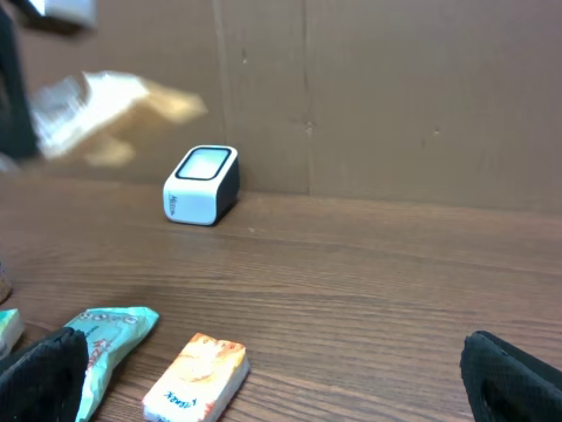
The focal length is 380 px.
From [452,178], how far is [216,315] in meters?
0.405

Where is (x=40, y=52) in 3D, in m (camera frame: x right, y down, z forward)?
(-0.463, -0.305, 0.725)

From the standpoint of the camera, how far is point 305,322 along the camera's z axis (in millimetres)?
369

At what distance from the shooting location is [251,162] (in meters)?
0.666

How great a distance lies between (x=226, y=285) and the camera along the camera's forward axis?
0.432m

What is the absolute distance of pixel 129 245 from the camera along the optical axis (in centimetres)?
52.6

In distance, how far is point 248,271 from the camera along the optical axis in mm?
454

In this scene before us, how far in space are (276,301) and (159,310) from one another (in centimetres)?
12.3

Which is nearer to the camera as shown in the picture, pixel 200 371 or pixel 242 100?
pixel 200 371

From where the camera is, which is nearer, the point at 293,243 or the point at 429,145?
the point at 293,243

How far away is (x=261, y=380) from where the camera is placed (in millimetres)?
310

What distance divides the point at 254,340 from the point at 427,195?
0.379 metres

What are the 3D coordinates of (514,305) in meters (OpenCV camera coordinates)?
(0.232, 0.094, 0.374)

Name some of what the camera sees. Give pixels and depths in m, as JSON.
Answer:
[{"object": "cardboard wall", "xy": [439, 95], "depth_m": 0.528}]

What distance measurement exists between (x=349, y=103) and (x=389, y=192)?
15.5cm

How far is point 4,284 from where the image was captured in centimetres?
42.2

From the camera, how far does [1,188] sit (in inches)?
30.33

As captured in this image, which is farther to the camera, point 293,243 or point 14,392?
point 293,243
